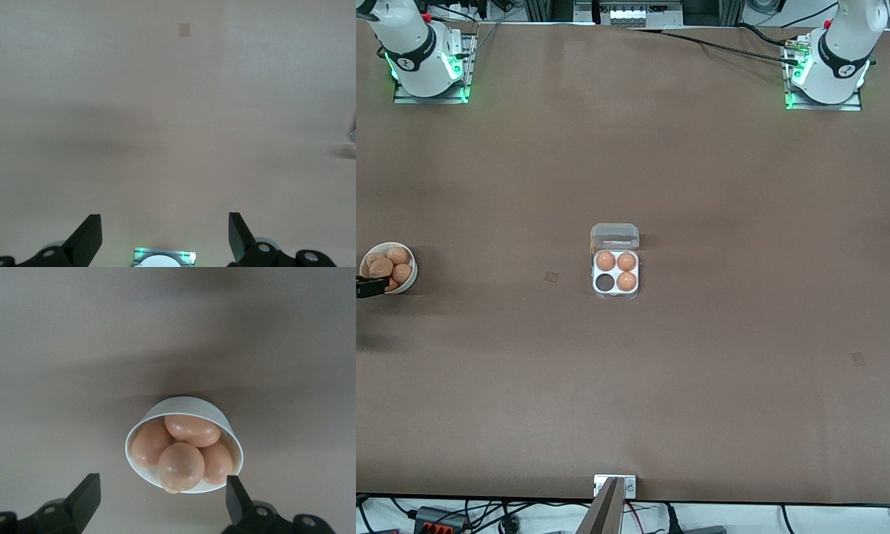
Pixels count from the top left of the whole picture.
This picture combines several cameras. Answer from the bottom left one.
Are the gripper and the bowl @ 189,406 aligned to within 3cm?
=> No
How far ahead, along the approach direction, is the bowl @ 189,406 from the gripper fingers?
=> Around 39mm to go.
